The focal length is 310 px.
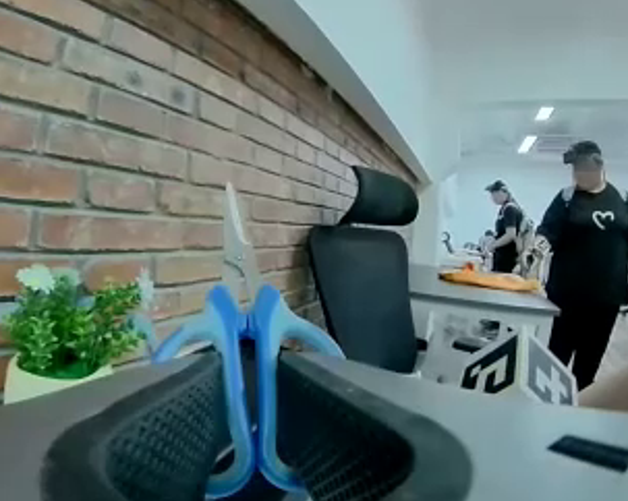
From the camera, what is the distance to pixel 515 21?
2337 mm

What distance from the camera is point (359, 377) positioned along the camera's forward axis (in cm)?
9.6

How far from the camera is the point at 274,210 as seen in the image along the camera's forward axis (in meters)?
0.761

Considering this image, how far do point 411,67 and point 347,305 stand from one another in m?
1.476

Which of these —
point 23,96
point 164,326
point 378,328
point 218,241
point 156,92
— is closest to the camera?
point 23,96

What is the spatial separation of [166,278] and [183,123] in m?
0.273

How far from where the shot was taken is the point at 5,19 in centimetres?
19.3

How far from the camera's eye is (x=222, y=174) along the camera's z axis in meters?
0.582

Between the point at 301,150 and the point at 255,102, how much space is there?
0.234 meters

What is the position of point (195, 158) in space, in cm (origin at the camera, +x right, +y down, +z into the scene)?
(-21.0, -16.4, 51.5)

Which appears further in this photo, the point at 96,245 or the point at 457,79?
the point at 457,79

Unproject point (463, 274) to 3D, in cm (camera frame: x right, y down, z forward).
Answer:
(82.2, 14.3, 172.0)

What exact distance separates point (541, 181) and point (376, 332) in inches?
202.85

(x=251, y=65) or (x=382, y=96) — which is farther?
(x=382, y=96)

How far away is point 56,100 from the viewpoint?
282 mm

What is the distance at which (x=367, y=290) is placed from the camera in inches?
39.23

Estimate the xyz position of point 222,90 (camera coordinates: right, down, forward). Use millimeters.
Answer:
(-175, -321, 551)

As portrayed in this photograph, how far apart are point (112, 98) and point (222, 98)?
0.246 meters

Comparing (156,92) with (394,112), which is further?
(394,112)

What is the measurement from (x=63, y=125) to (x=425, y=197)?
2.787m

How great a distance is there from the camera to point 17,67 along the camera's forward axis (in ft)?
0.743

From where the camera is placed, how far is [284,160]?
2.567 ft

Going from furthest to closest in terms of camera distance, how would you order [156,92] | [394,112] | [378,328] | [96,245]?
[394,112]
[378,328]
[156,92]
[96,245]
